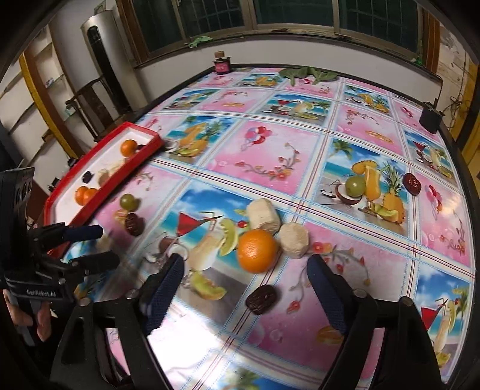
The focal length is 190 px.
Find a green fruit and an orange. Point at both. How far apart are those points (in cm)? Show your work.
Green fruit: pixel (355, 183), depth ≈ 17.3 cm
Orange: pixel (257, 248), depth ≈ 13.9 cm
Gap across the image ≈ 12.4 cm
Depth gap = 17.3 − 13.9 = 3.4 cm
Total distance = √(gap across the image² + depth gap²) = √(12.4² + 3.4²) = 12.9 cm
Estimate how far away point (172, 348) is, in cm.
12.2
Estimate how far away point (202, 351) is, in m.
0.120
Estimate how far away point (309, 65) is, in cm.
91.9
